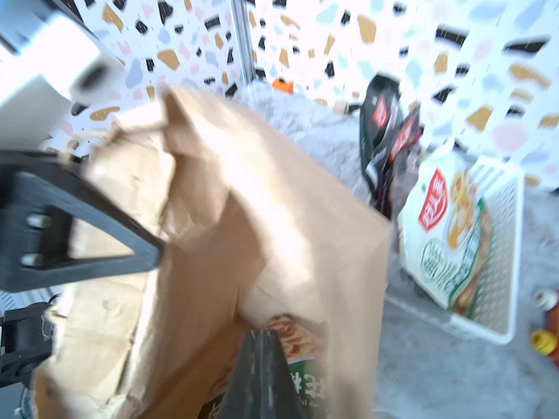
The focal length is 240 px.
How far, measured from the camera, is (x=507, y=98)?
47.8 cm

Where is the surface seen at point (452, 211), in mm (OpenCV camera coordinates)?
(237, 2, 349)

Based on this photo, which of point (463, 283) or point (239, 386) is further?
point (463, 283)

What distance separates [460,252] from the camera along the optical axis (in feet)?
1.141

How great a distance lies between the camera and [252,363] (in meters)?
0.074

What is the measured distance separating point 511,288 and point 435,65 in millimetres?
405

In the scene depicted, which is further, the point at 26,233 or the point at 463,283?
the point at 463,283

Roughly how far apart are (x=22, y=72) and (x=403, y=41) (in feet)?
2.006

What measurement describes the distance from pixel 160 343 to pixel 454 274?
0.362 meters

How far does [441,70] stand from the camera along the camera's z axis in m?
0.507

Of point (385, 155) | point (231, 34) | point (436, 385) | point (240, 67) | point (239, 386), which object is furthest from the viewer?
point (240, 67)

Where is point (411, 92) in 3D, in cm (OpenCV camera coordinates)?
(29.7, -24.9, 56.6)

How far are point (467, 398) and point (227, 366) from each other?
354mm

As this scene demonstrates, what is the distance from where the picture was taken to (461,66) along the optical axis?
0.486m

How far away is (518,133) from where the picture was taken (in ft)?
1.654

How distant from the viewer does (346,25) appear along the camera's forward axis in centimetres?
55.3

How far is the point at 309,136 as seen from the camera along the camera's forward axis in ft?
2.070

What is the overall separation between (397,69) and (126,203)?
616 mm

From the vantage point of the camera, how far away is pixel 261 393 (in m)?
0.063

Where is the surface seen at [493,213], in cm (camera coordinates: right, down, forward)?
(38.4, 0.7, 46.4)

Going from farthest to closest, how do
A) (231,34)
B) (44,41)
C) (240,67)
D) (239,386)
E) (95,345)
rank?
(240,67) > (231,34) > (95,345) > (44,41) > (239,386)

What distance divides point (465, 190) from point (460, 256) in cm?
9.3

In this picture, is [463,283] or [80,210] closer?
[80,210]
